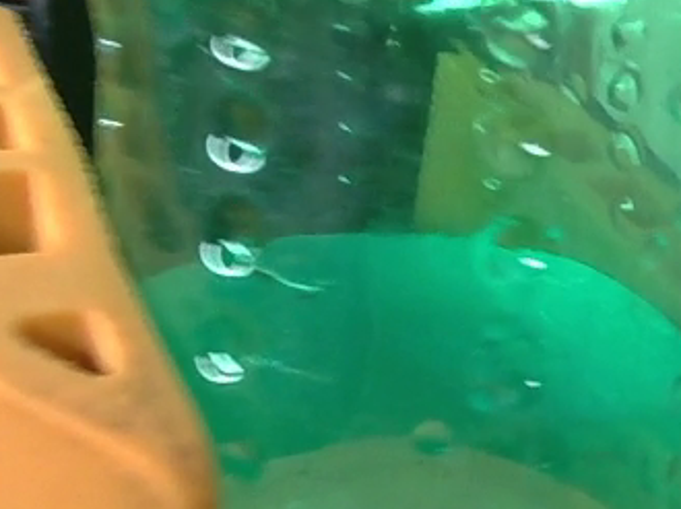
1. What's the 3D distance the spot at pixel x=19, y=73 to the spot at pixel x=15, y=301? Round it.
0.03 metres
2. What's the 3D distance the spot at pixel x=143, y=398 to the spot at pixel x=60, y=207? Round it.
0.02 metres
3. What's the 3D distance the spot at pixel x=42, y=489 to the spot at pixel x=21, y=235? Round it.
0.02 metres
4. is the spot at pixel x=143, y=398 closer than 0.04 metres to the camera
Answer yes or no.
No
